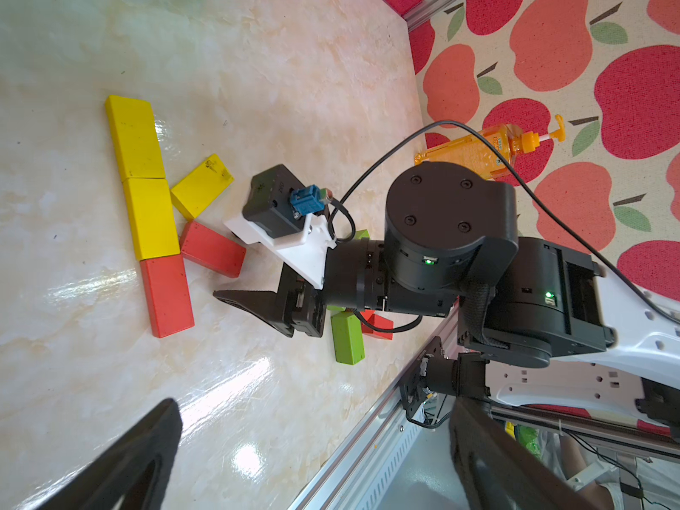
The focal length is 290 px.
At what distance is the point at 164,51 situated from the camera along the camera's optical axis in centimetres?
24.7

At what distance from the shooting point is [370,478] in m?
0.435

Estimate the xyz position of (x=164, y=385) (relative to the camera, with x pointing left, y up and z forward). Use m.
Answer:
(0.146, -0.101, 0.227)

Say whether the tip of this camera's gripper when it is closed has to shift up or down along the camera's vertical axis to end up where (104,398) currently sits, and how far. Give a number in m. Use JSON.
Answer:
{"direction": "down", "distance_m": 0.048}

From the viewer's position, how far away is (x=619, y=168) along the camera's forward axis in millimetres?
645

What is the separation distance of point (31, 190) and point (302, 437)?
33.6 centimetres

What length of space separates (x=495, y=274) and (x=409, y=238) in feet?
0.200

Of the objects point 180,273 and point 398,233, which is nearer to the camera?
point 398,233

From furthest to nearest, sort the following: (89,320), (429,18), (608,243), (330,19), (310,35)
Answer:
(429,18), (608,243), (330,19), (310,35), (89,320)

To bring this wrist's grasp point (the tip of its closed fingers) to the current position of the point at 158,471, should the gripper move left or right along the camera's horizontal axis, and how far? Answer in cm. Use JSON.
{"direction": "left", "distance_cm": 4.5}

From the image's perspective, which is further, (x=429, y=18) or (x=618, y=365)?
(x=429, y=18)

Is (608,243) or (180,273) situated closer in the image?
(180,273)

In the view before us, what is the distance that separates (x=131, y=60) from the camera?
8.89 inches

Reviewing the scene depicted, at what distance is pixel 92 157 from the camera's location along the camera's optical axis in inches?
7.88

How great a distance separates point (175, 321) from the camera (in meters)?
0.225

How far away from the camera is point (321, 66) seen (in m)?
0.427

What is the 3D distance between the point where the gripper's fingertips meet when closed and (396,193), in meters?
0.120

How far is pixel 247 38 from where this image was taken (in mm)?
321

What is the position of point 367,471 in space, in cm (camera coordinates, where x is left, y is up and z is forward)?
(-3.8, -29.8, 43.0)

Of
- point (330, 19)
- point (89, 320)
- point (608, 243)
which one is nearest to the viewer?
point (89, 320)

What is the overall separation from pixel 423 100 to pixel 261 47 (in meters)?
0.602

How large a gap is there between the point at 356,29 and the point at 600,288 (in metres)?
0.532

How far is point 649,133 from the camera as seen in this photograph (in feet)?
2.012

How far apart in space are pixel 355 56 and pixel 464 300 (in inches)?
19.09

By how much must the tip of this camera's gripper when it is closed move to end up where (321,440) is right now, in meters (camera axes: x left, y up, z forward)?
(0.018, -0.171, 0.269)

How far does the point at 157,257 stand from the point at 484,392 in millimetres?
524

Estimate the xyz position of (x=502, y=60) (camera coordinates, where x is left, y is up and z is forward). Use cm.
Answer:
(-38.6, 43.7, 71.1)
